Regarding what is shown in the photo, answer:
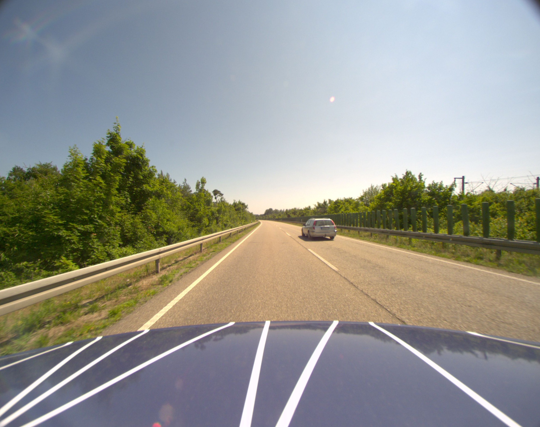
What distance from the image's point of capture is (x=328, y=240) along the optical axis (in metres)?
10.5

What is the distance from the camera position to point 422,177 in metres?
18.0

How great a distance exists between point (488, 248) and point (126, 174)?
56.1 ft

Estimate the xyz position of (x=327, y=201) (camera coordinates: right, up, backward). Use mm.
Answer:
(14285, 2808, -50715)

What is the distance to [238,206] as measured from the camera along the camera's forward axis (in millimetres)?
49155

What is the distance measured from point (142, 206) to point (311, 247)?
11.0 meters

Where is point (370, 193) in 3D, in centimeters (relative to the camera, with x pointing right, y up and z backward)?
(1983, 400, -4037)

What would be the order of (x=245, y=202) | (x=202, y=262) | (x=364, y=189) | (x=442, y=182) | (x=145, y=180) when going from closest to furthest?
(x=202, y=262)
(x=145, y=180)
(x=442, y=182)
(x=364, y=189)
(x=245, y=202)

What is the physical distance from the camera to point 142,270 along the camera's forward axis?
16.6 ft

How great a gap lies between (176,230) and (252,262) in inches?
355

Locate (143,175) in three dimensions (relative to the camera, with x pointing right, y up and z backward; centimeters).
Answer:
(-825, 242, -1310)

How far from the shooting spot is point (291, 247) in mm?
11410

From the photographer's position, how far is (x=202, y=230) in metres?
21.3

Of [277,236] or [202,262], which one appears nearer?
[202,262]

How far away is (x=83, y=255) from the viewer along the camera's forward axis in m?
7.31

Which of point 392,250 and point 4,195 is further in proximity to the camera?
point 4,195

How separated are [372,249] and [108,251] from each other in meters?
11.7

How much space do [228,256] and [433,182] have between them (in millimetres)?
18968

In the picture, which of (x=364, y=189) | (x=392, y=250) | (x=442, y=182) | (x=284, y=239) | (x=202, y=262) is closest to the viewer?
(x=202, y=262)

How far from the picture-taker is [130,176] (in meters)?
12.2

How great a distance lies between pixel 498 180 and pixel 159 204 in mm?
30851

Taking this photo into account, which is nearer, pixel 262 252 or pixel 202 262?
pixel 202 262

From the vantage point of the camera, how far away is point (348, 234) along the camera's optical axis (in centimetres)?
1064
